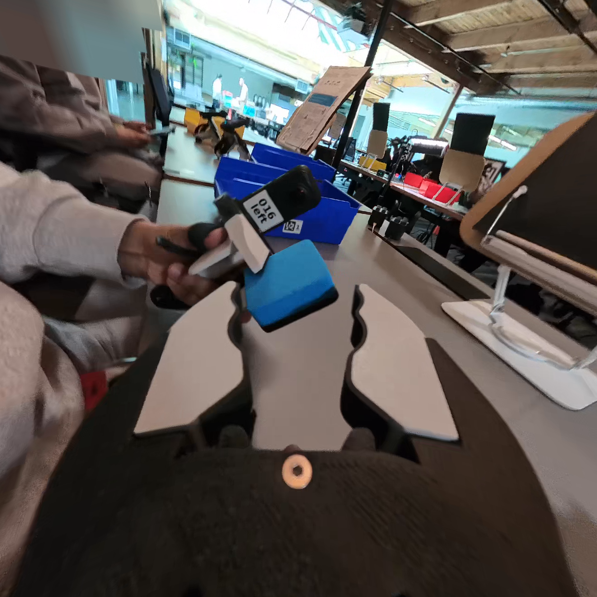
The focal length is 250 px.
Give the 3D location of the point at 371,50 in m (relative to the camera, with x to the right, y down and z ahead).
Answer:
(0.393, -1.328, 1.343)

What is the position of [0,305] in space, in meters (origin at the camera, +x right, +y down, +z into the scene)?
(-0.244, 0.006, 0.205)

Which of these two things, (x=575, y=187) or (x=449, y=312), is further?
(x=449, y=312)

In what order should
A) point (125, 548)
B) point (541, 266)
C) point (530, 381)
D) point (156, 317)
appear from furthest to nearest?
point (530, 381)
point (541, 266)
point (156, 317)
point (125, 548)

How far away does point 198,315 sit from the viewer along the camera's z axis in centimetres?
10.1

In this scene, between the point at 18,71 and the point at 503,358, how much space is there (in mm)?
1336

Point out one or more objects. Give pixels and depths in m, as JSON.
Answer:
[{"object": "eraser", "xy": [284, 281], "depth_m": 0.145}, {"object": "grey table", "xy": [404, 290], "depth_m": 0.492}, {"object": "white monitor stand", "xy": [517, 349], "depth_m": 0.401}]

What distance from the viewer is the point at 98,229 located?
0.814ft

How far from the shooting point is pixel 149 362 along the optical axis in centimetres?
7.9

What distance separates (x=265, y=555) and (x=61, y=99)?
1.266 meters

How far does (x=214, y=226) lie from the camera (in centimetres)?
20.4

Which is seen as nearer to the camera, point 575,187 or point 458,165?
point 575,187

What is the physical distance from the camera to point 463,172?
1.814 m

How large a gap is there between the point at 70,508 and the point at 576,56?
8304 millimetres

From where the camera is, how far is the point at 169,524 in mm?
43

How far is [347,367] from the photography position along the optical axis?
8.0 centimetres

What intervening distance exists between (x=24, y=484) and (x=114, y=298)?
0.225m

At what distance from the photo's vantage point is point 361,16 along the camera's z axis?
471.2cm
